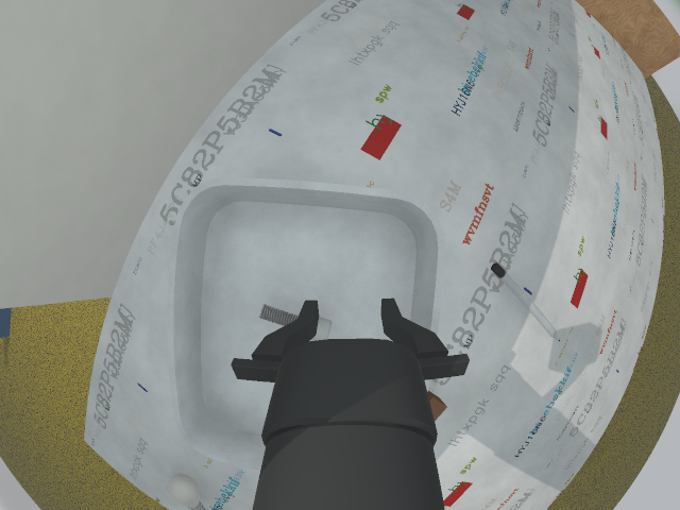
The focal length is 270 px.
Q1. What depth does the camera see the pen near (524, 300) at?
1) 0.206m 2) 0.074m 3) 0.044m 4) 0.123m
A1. 1

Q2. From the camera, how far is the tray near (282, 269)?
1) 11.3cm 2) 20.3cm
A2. 2

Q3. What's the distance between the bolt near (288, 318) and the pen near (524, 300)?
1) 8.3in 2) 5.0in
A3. 1

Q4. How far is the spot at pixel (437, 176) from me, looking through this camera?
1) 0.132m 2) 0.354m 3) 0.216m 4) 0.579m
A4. 3

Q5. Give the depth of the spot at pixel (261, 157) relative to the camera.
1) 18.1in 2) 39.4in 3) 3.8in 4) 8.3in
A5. 4

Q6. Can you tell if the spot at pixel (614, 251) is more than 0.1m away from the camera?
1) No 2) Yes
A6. 2

